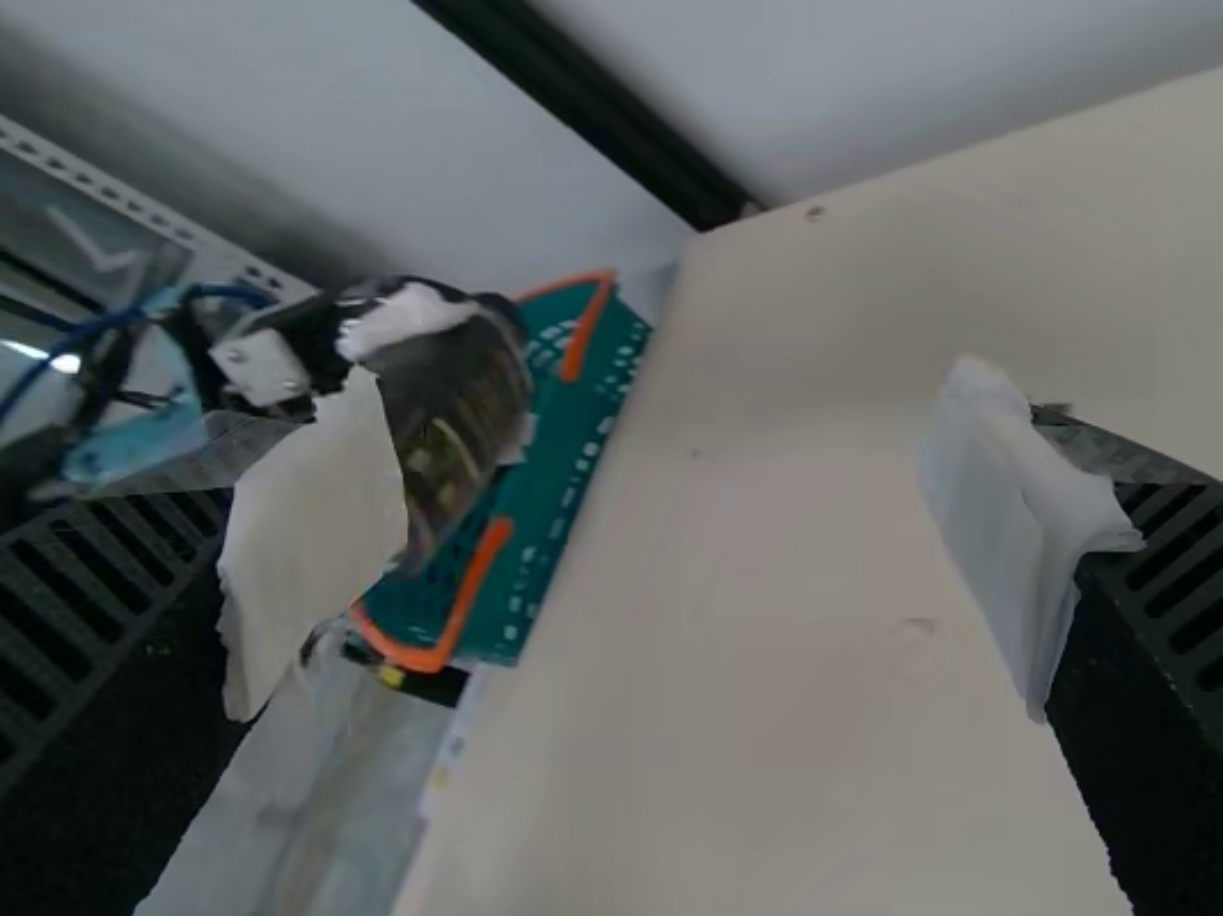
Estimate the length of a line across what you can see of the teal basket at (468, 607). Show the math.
Actual size: about 35.9 cm
Edge pixels: (417, 670), (617, 297)
Size in the image = sqrt((617 - 417)^2 + (670 - 297)^2) = 423 px
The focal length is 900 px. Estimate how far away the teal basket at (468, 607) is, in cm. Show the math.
Depth = focal length * actual size / size in the image = 900 * 35.9 / 423 = 76.4 cm
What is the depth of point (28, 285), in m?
1.28
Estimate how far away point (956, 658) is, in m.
0.43
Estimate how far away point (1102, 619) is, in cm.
8.3
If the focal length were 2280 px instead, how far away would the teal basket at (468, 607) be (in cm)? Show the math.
Depth = focal length * actual size / size in the image = 2280 * 35.9 / 423 = 193.5 cm
